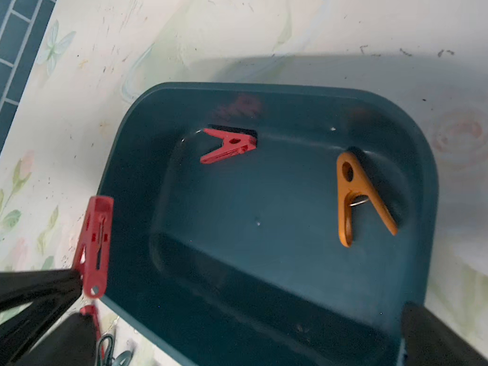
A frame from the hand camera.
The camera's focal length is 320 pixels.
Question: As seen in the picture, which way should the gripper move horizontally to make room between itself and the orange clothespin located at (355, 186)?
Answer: left

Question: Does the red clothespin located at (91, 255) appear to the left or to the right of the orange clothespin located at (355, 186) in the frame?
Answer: left

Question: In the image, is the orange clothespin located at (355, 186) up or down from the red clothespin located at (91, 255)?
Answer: up

